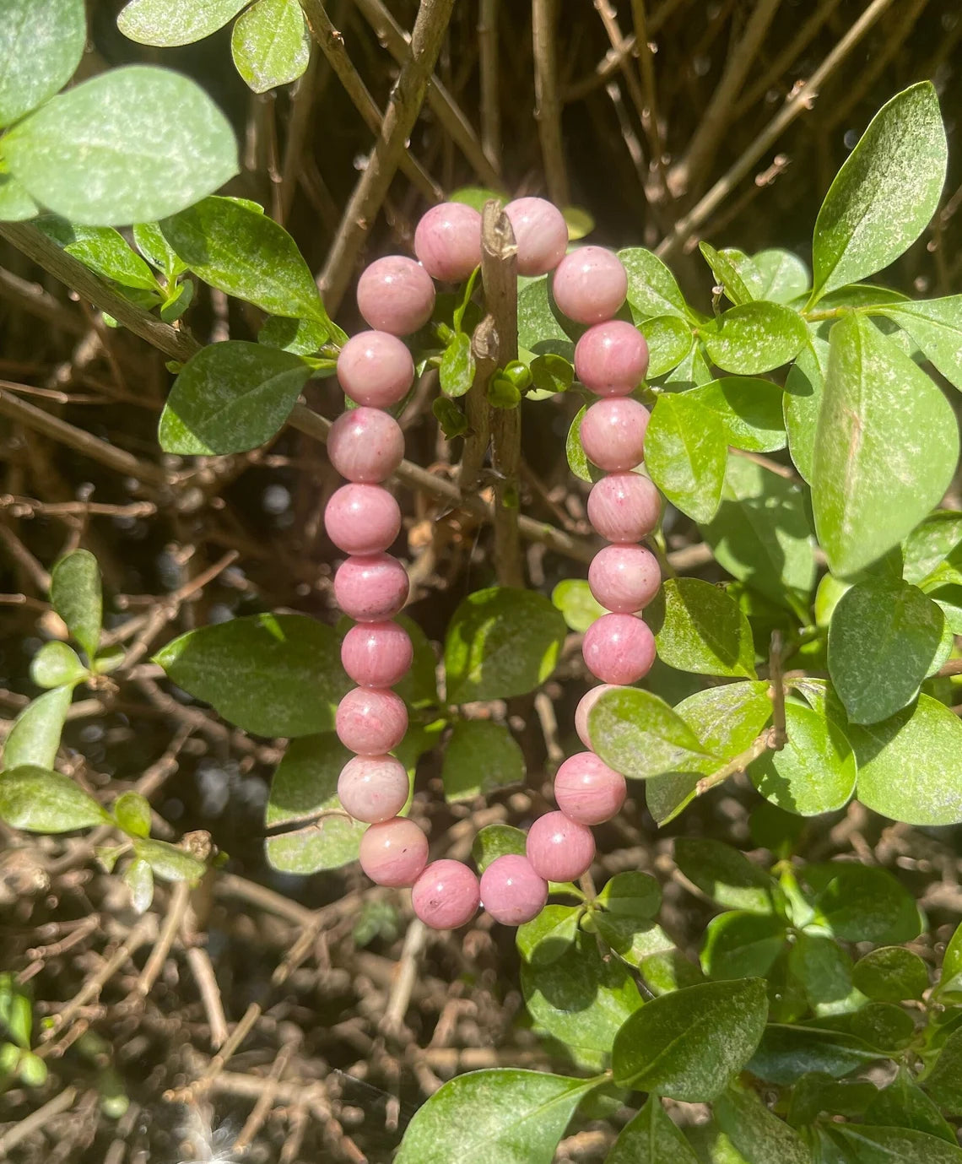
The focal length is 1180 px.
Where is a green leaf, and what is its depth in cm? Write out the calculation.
Pixel: (882, 190)
Edge pixels: (817, 297), (933, 88)
Size in the image = sqrt((933 - 817)**2 + (297 - 88)**2) = 239 px
Actual size ~ 2.5 cm
Depth = focal length * actual size / size in the image = 1180 * 2.5 / 239 = 12.3 cm
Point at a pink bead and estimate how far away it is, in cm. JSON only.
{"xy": [396, 295], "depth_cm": 12.2}
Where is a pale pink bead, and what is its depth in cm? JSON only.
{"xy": [449, 241], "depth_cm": 12.1}
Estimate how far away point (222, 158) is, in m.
0.098
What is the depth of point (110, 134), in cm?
10.2
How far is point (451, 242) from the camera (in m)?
0.121
